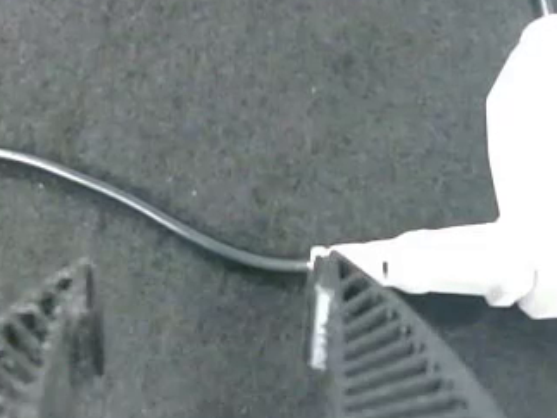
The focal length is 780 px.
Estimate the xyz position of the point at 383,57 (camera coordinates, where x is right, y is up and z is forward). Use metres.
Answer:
(0.023, 0.033, 0.174)

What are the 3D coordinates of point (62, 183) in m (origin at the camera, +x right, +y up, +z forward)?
(-0.045, 0.005, 0.159)

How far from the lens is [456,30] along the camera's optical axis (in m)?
0.177

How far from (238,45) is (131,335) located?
0.218 feet

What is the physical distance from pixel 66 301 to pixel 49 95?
0.064 meters

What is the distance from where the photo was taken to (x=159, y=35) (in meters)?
0.169

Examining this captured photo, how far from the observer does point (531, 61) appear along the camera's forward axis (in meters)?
0.157

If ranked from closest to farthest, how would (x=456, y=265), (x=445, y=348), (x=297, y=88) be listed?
(x=445, y=348), (x=456, y=265), (x=297, y=88)

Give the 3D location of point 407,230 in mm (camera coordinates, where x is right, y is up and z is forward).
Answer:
(26, -4, 166)

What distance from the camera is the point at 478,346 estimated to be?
16.3cm

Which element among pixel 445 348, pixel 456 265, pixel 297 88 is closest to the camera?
pixel 445 348

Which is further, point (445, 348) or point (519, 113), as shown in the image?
point (519, 113)

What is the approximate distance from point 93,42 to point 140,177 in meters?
0.032

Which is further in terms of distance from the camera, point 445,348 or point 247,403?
point 247,403

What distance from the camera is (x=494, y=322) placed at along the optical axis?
0.164 metres

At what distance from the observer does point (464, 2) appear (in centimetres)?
17.9

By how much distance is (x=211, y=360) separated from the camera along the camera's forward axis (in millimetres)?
155

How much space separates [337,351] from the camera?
11.0 cm

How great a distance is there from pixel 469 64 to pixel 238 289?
70 mm

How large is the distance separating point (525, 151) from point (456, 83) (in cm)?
2.5

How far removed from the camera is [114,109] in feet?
0.539

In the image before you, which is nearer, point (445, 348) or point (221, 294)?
point (445, 348)
